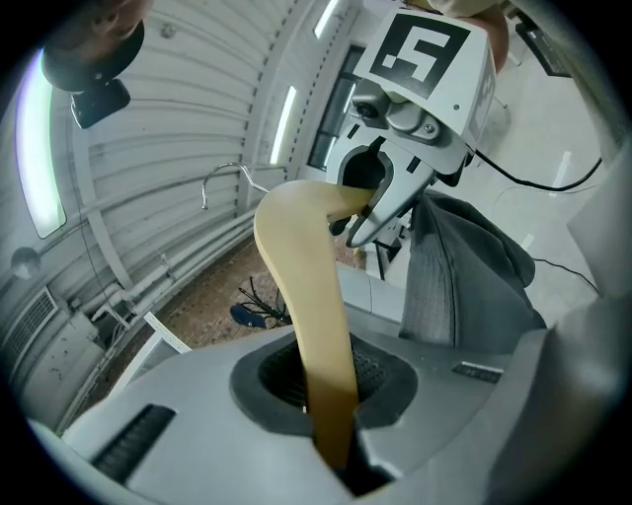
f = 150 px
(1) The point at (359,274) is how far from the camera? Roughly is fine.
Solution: Looking through the camera, the point at (359,274) is about 1.5 metres away.
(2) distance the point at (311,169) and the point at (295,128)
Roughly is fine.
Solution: Between the point at (311,169) and the point at (295,128), the distance is 1.0 metres.
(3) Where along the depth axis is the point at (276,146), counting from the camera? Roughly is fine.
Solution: Looking through the camera, the point at (276,146) is about 1.9 metres away.
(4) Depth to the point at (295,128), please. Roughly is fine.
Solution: Along the camera's viewing axis, the point at (295,128) is 2.9 metres out.
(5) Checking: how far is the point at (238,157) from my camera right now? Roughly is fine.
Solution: The point at (238,157) is at a depth of 1.7 metres.
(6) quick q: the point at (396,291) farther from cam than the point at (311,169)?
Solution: no
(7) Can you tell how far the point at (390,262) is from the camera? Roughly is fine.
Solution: Relative to the camera, the point at (390,262) sits at a depth of 2.6 metres.
